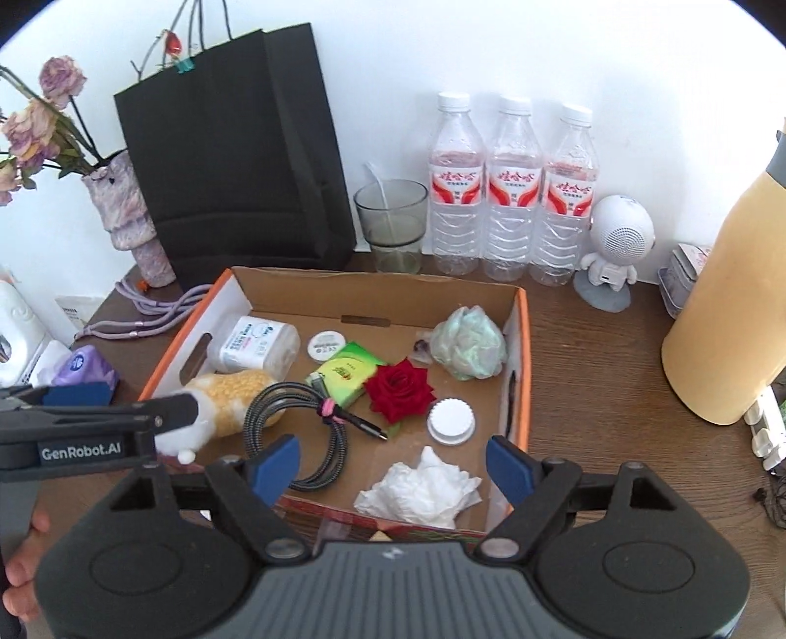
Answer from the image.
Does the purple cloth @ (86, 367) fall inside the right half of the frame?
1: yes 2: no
2
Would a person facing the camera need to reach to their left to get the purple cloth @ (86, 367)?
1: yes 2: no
2
